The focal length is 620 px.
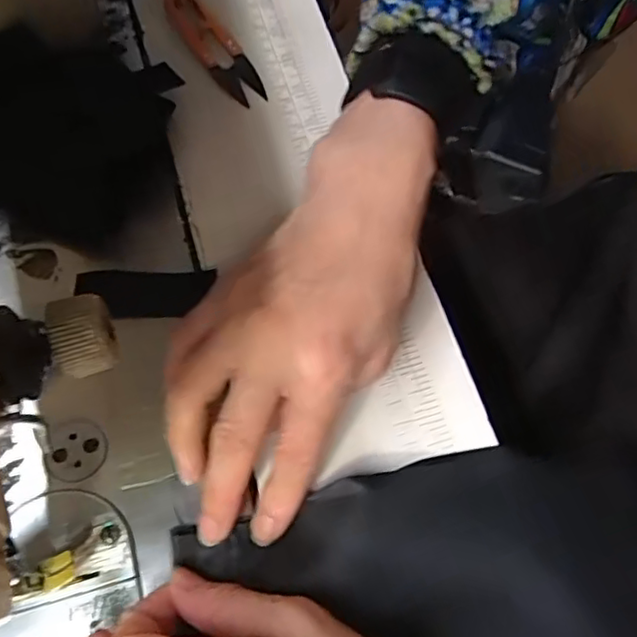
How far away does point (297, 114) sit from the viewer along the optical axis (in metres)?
0.357

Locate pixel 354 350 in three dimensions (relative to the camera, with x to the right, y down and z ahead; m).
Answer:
(0.014, 0.012, 0.238)

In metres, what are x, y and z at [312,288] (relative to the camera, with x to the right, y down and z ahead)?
(-0.002, -0.011, 0.239)

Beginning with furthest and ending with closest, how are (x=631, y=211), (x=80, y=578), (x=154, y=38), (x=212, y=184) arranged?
(x=631, y=211), (x=154, y=38), (x=212, y=184), (x=80, y=578)

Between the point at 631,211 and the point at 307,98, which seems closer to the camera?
the point at 307,98

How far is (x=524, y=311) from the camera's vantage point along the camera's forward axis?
493mm

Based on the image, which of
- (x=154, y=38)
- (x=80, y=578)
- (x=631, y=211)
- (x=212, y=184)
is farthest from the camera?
(x=631, y=211)

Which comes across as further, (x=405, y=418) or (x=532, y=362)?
(x=532, y=362)

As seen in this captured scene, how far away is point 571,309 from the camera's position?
0.480 m

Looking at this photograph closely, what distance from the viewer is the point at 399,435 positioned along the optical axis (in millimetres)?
280

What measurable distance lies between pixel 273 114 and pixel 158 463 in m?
0.203

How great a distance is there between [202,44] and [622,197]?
0.327 m

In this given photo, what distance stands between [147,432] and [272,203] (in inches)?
5.08

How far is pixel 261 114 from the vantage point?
35.7 cm

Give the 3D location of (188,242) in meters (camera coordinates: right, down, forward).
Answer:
(-0.068, -0.039, 0.325)

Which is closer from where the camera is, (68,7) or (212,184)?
(212,184)

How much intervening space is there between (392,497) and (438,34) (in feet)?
0.654

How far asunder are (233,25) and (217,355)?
23.5 centimetres

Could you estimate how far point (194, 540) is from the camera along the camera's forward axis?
0.260 metres

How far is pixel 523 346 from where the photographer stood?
1.604 ft

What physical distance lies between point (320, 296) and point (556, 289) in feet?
1.022

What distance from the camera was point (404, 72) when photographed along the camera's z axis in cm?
27.0

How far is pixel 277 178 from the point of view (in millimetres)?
331
